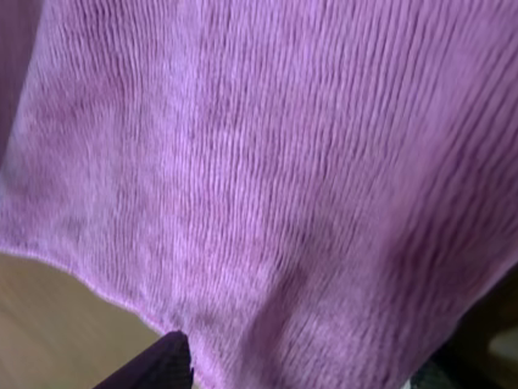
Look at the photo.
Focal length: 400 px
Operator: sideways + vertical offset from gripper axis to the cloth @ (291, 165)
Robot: Left: 0.1cm; up: 4.0cm.
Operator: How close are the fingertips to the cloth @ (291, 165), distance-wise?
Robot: 4.9cm.
